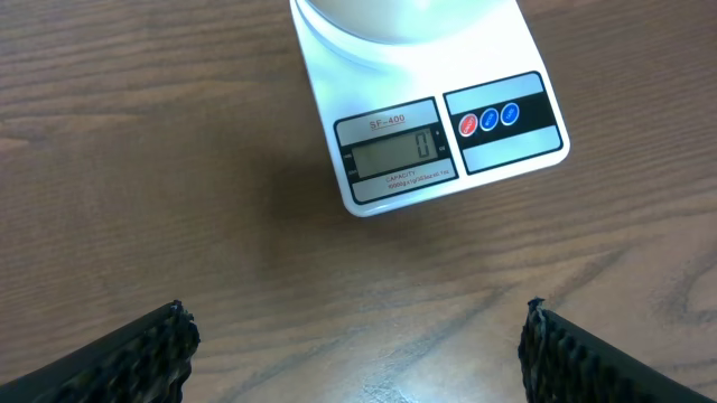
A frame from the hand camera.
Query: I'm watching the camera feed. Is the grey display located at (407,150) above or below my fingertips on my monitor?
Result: Above.
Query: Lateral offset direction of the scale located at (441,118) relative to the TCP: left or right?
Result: Right.
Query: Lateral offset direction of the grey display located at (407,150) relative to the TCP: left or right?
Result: Right.
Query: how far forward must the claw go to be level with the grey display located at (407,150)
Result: ~148 mm.
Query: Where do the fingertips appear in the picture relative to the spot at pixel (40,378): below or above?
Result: Above.
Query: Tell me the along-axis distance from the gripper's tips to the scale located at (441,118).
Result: ~160 mm.
